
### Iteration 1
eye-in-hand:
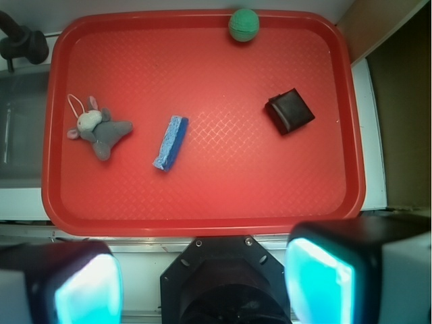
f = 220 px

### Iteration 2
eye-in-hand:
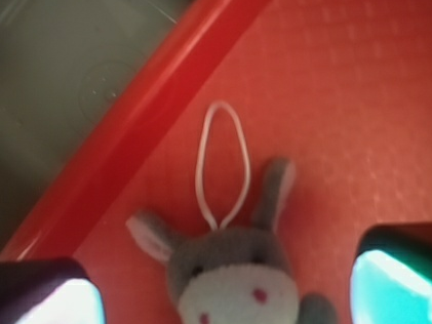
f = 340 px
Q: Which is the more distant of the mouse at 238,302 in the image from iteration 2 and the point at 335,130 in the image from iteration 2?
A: the point at 335,130 in the image from iteration 2
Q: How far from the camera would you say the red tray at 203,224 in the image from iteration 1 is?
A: 276 mm
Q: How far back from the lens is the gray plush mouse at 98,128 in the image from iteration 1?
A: 258 mm
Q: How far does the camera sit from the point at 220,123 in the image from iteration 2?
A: 126 mm
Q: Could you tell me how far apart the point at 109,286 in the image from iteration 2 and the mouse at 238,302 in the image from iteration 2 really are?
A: 64 mm
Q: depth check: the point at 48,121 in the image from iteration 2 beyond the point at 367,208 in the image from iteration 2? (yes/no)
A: yes
